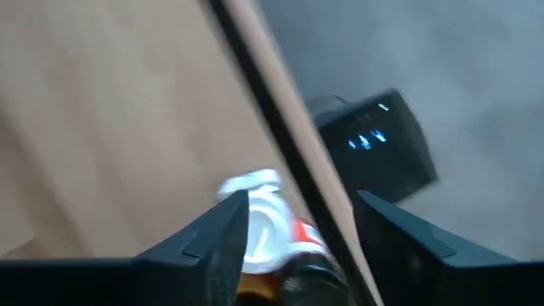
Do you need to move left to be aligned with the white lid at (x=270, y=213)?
Yes.
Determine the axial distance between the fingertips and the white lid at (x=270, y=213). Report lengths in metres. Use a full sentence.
The approach depth from the fingertips to the white lid at (x=270, y=213) is about 0.032 metres.
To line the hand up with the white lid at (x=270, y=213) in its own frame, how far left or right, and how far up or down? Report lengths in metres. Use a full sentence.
To center the white lid at (x=270, y=213) on the tool axis, the gripper moves 0.014 metres left and 0.027 metres down.
